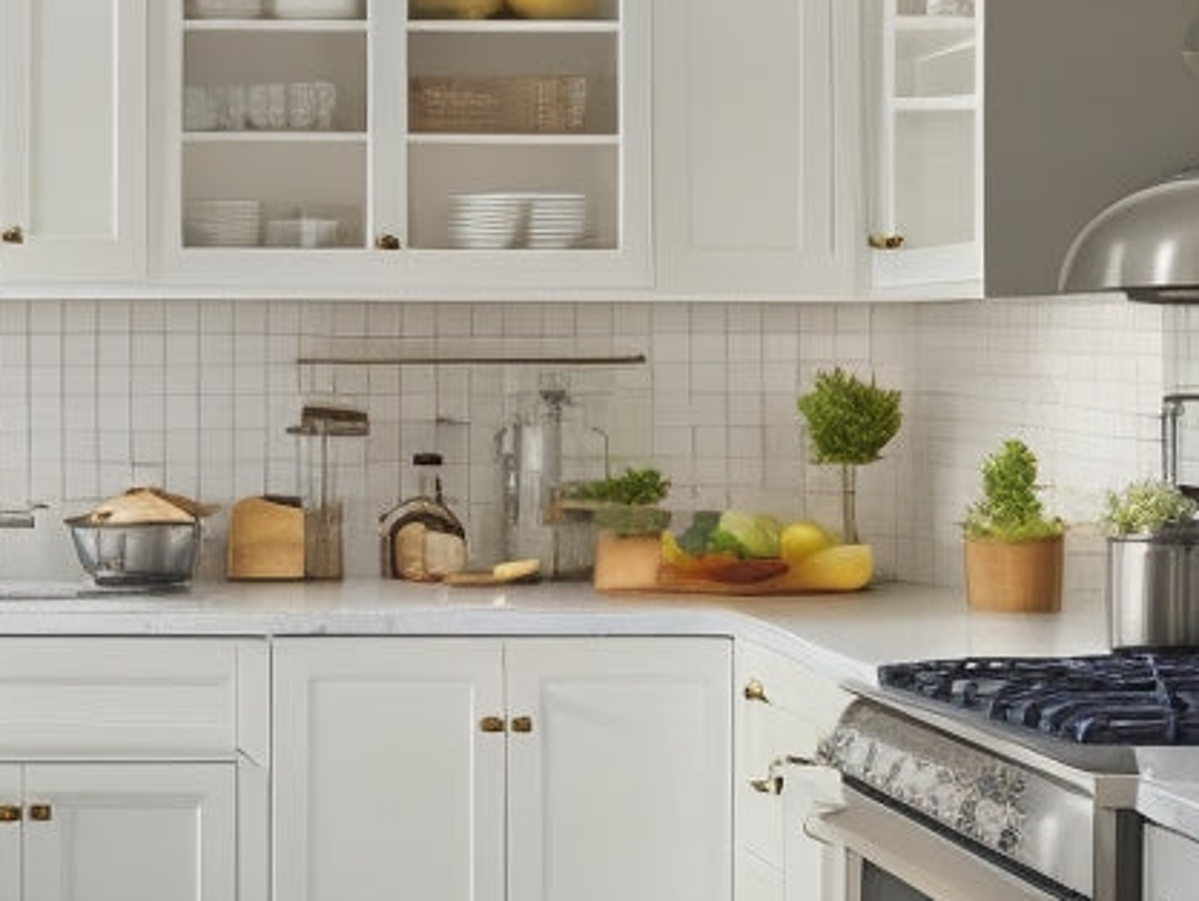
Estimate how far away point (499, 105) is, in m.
4.547
